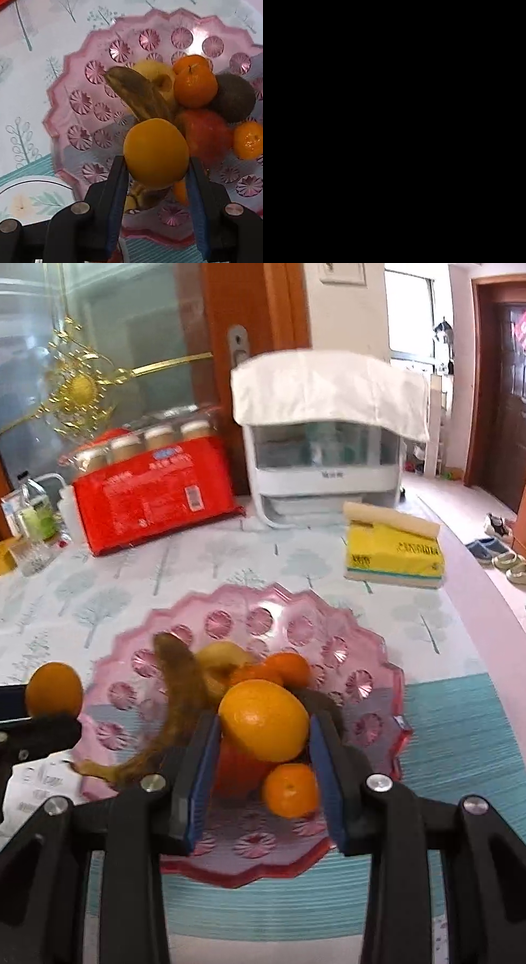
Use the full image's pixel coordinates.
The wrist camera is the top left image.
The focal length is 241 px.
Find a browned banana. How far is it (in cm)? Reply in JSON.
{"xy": [140, 92], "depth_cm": 21.4}
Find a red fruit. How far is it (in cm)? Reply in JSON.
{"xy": [207, 131], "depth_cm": 22.4}
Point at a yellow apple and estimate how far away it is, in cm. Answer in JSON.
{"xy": [154, 72], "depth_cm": 25.6}
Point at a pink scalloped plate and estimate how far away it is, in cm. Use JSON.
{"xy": [91, 57], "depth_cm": 27.6}
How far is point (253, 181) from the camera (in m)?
0.220
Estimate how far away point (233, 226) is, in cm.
6.9
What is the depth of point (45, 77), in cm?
32.5
